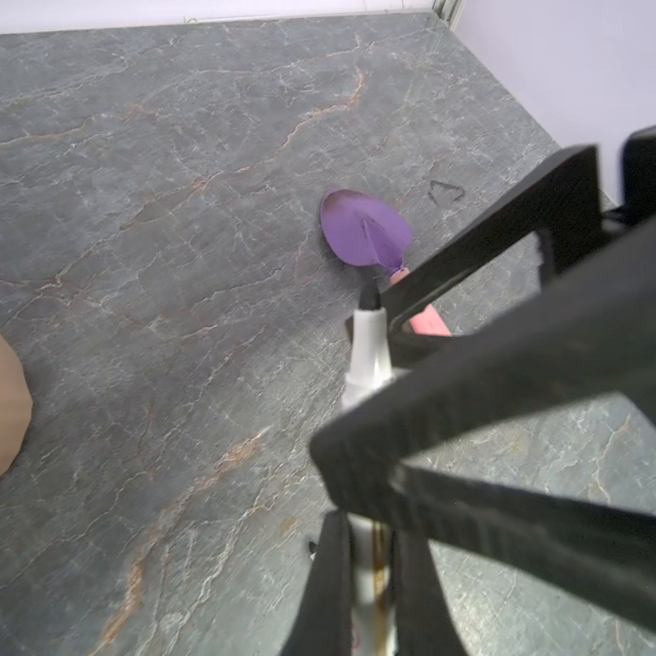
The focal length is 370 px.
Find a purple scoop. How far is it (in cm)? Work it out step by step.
Position in the image: (365, 228)
Opposite edges: (320, 216), (407, 247)
Size in the image = sqrt((407 - 320)**2 + (247 - 216)**2) = 92 px
Physical size ~ 8.0 cm
Depth = focal length * physical size / size in the image = 370 * 8.0 / 92 = 32.2 cm
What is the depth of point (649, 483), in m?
0.305
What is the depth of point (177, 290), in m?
0.266
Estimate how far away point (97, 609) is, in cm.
18.4
